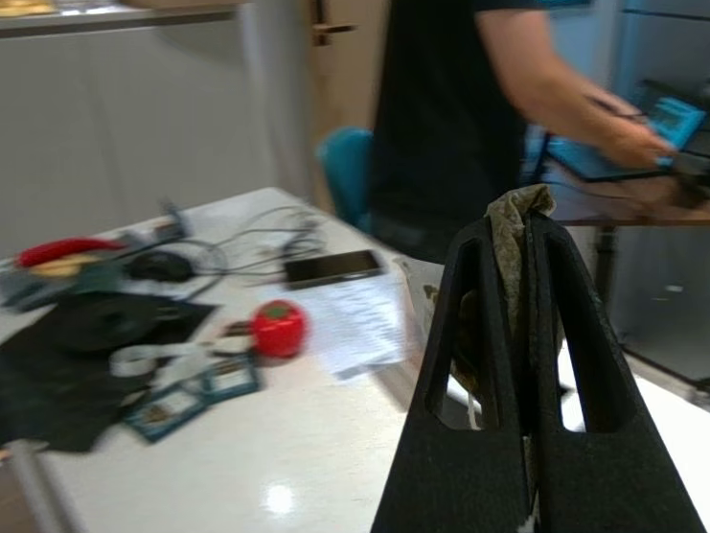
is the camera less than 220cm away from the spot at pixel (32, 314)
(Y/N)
Y
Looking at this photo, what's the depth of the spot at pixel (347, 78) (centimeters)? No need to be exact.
272
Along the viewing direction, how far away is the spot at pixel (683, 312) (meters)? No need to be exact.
1.86
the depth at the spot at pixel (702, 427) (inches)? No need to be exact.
27
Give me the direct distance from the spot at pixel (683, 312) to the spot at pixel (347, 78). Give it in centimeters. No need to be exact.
170
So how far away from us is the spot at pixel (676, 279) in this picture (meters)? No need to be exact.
1.85
